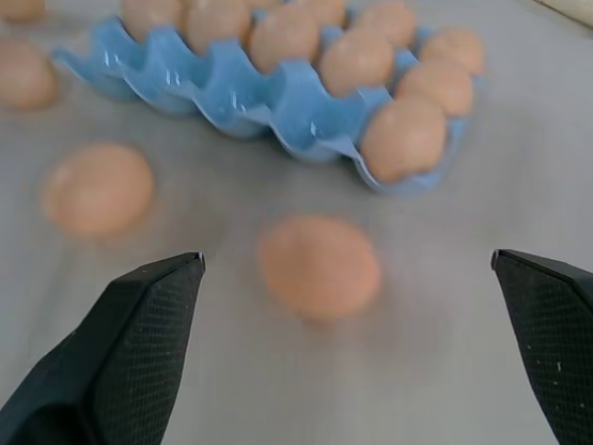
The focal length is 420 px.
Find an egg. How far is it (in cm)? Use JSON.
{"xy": [360, 58], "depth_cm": 25.6}
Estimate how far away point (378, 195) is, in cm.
23.4
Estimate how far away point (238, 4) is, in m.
0.28
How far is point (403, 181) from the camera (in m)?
0.23
